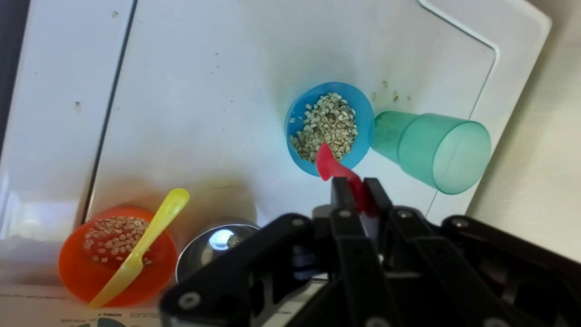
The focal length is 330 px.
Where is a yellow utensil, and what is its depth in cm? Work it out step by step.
Position in the image: (136, 254)
Edges: (101, 306), (185, 189)
Apparent size = sqrt((185 - 101)^2 + (306 - 189)^2) = 144 px
Actual size: about 16.5 cm
Depth = focal length * actual size / apparent size = 330 * 16.5 / 144 = 37.8 cm
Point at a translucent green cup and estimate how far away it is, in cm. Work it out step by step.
Position in the image: (421, 140)
Edges: (372, 141), (488, 162)
Apparent size = sqrt((488 - 372)^2 + (162 - 141)^2) = 118 px
Actual size: about 14.2 cm
Depth = focal length * actual size / apparent size = 330 * 14.2 / 118 = 39.7 cm
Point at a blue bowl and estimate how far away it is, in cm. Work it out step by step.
Position in the image: (366, 131)
Edges: (286, 137), (374, 118)
Apparent size = sqrt((374 - 286)^2 + (137 - 118)^2) = 90 px
Actual size: about 12.2 cm
Depth = focal length * actual size / apparent size = 330 * 12.2 / 90 = 44.7 cm
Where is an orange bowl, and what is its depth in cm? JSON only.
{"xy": [73, 267], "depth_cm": 36.7}
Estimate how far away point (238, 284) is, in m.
0.090
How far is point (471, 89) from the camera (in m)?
0.532
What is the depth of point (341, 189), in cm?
15.3
